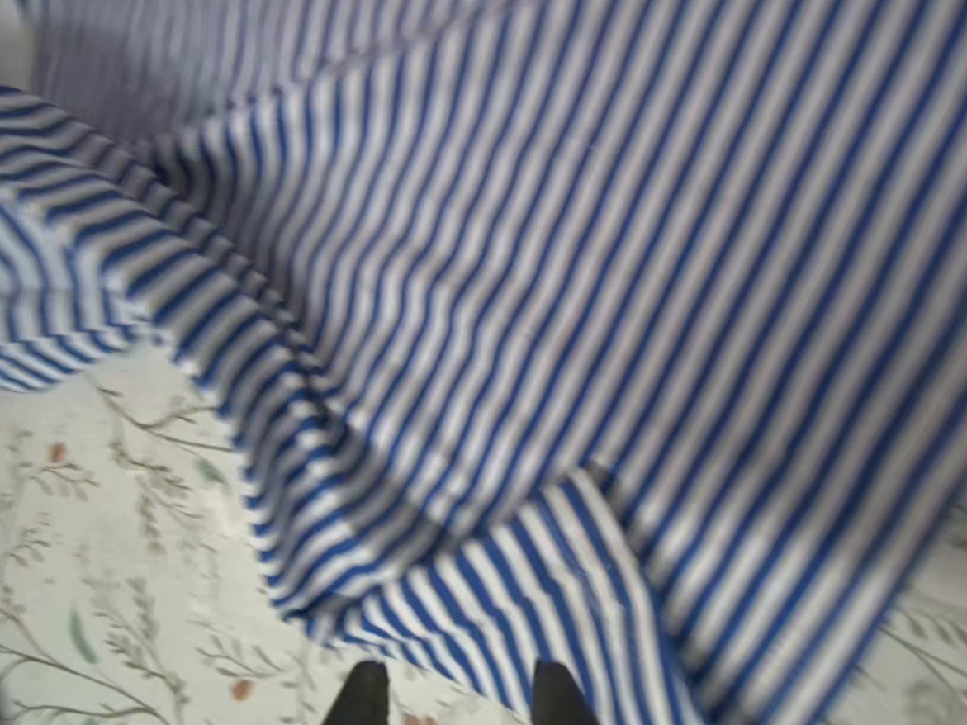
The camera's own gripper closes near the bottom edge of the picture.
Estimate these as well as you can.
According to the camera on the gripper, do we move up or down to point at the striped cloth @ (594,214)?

up

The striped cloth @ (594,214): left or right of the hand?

right

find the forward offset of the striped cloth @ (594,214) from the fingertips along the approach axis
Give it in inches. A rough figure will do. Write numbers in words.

four inches

